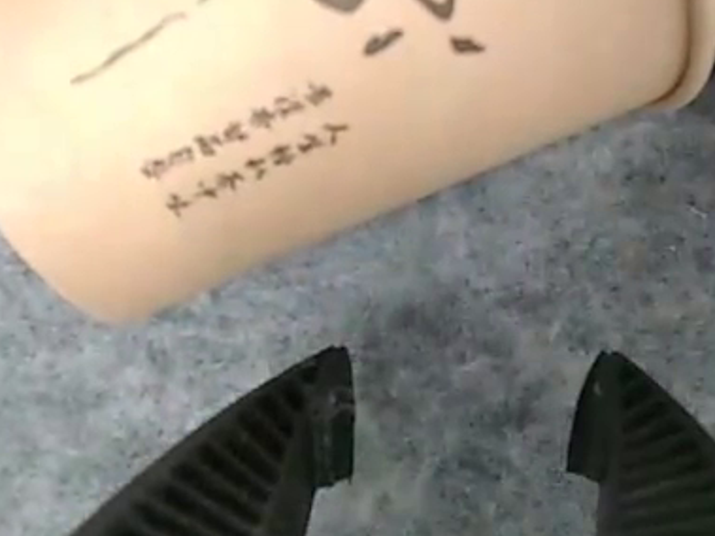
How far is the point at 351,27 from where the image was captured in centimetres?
9.3

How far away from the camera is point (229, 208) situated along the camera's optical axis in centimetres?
10.3

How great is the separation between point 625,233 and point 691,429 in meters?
0.052

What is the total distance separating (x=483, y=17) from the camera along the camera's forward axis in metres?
0.094

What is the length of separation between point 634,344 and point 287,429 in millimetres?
70

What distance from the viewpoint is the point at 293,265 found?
150mm

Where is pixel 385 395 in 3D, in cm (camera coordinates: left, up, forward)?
(-0.5, -2.2, 14.6)

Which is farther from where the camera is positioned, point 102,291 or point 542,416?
point 542,416

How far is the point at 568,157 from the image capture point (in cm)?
15.3

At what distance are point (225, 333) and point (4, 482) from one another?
43 millimetres

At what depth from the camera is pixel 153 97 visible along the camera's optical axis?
94mm

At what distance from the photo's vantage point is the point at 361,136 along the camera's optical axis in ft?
0.330

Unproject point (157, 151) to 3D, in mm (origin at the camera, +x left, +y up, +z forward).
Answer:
(22, 13, 97)

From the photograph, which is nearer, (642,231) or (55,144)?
(55,144)

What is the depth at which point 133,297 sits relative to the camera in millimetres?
111

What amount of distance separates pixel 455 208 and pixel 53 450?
0.079m
